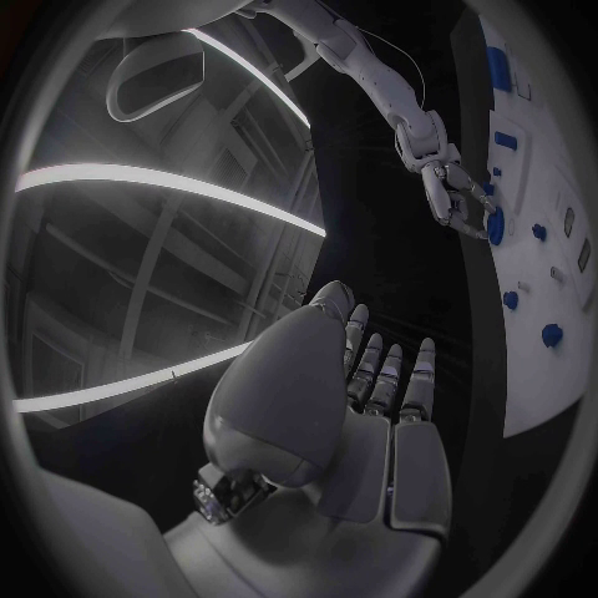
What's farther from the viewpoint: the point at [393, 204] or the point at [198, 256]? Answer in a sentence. The point at [198, 256] sits farther back.
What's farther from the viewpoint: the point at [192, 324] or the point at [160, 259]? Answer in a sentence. The point at [192, 324] sits farther back.
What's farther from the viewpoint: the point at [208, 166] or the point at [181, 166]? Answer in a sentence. The point at [208, 166] sits farther back.
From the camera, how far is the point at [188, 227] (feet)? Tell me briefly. Depth: 6.1 feet.
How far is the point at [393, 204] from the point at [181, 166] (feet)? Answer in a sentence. It comes to 8.3 feet.
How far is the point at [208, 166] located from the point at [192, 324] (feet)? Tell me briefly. Approximately 6.1 feet.
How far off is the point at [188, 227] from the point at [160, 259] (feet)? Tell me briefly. Approximately 1.7 feet.
